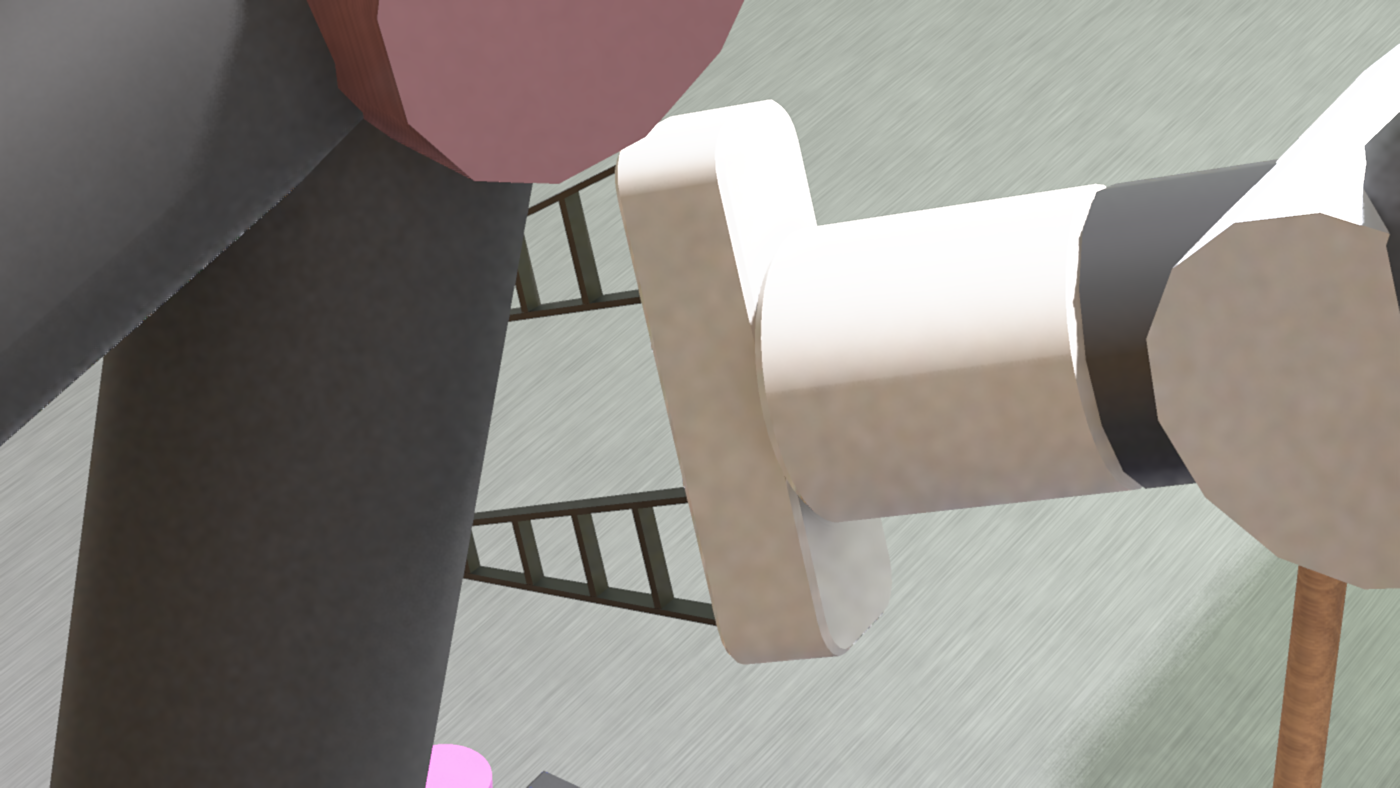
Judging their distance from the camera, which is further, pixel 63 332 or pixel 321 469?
pixel 321 469

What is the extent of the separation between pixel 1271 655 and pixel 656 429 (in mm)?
494

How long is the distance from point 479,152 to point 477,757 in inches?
18.76

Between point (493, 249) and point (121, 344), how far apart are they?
69 mm

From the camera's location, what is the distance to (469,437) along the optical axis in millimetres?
572

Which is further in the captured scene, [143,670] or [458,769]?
[458,769]

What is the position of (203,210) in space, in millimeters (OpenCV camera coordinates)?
(-78, -29, 502)

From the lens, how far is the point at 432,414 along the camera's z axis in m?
0.559

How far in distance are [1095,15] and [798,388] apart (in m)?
2.199

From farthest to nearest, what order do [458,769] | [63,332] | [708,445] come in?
1. [458,769]
2. [708,445]
3. [63,332]

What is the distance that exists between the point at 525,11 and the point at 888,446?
0.770 feet

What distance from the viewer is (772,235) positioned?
752 mm

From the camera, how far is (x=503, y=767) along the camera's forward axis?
2073 millimetres

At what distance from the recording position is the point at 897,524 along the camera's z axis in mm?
2274

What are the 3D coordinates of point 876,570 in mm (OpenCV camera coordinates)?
(43, 43, 786)

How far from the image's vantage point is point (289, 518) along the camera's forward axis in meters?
0.556

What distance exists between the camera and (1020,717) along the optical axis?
2.104m

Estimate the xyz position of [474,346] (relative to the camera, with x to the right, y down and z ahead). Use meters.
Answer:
(-0.039, -0.008, 0.561)

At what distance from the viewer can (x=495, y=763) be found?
6.811 ft

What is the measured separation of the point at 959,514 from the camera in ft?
7.488

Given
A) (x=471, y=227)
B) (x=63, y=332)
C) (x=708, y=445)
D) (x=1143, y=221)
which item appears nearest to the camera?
(x=63, y=332)
